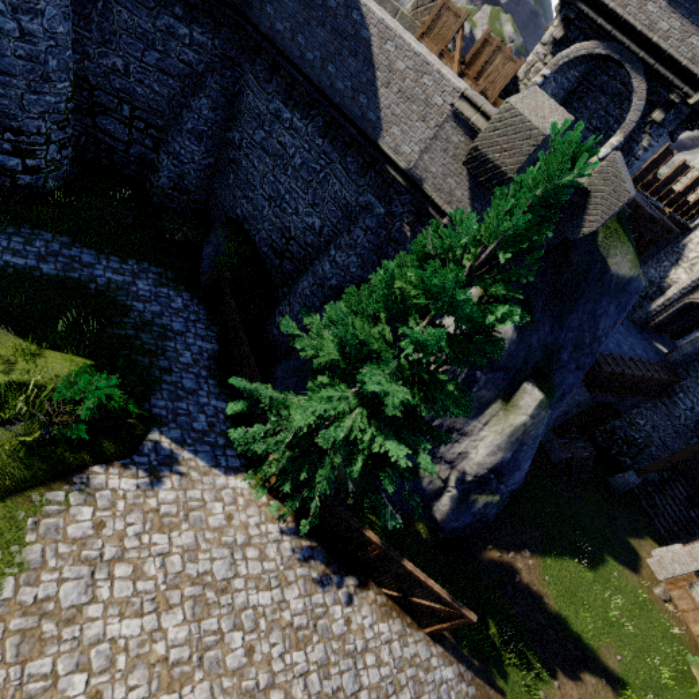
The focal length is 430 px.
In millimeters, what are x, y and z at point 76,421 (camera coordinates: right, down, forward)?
(-5794, 1532, 9170)

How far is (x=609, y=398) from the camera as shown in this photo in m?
21.7

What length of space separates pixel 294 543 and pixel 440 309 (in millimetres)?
7081

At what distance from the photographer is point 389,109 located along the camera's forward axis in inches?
499

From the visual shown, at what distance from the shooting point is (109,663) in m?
7.30

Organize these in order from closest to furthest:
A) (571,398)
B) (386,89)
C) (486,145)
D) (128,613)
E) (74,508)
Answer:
(128,613)
(74,508)
(486,145)
(386,89)
(571,398)

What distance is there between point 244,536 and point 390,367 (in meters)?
5.37

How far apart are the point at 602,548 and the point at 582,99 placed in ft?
64.3

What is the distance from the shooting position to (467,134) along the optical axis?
38.4 feet

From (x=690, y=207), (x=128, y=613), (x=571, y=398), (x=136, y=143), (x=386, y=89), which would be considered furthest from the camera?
(x=690, y=207)

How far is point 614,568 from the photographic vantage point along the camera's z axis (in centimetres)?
1973

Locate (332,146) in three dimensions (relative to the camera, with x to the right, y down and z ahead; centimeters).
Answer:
(-57, -690, 1470)

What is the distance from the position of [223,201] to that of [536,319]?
1348 centimetres

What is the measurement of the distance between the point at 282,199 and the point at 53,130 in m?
7.93

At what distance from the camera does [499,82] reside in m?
14.3

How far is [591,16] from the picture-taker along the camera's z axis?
12.7 m

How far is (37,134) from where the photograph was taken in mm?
14463

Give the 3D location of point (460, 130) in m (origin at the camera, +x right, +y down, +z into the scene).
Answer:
(3.03, -5.96, 11.76)

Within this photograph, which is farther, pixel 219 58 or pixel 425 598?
pixel 219 58

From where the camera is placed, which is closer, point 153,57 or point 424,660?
point 424,660

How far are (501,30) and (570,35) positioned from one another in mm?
58255

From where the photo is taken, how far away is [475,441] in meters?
14.9

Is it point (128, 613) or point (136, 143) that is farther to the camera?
point (136, 143)
